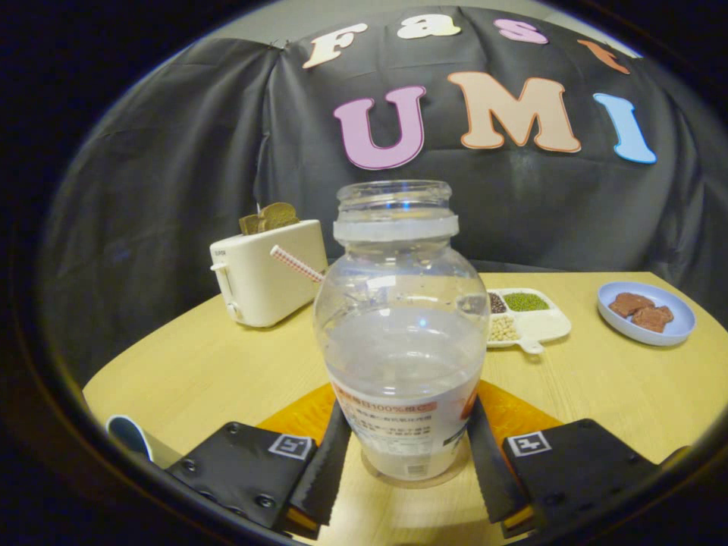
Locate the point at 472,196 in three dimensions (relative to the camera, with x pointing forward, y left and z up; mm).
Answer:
(585, -278, 237)

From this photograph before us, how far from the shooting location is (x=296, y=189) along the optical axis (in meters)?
0.865

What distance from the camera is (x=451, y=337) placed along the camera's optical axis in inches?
2.82

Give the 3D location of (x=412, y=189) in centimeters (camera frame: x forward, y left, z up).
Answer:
(7.3, -1.4, 3.0)

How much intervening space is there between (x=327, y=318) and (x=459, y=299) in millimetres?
44

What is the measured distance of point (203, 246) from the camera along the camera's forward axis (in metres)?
0.750

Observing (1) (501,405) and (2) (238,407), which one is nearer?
(1) (501,405)

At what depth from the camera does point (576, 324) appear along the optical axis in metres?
0.234

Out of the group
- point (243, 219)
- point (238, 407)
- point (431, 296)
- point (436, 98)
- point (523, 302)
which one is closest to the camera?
point (431, 296)

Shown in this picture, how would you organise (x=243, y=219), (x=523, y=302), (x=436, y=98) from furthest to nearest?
(x=436, y=98) > (x=243, y=219) > (x=523, y=302)

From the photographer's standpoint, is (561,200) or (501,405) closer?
(501,405)

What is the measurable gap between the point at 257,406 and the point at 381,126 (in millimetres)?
810

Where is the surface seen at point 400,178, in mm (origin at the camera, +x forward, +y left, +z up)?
(668, -95, 314)

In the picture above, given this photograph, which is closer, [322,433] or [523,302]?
[322,433]

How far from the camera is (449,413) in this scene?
0.246 ft

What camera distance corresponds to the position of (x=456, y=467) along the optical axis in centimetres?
11.5

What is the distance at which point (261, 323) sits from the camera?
0.380 meters

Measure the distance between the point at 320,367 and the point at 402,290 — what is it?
0.804 ft

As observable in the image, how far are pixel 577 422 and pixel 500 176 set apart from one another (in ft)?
2.149

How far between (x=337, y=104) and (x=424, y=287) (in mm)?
918

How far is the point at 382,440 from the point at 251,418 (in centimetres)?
19.6

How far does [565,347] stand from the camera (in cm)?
20.4

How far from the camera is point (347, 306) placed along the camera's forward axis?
7.9 cm
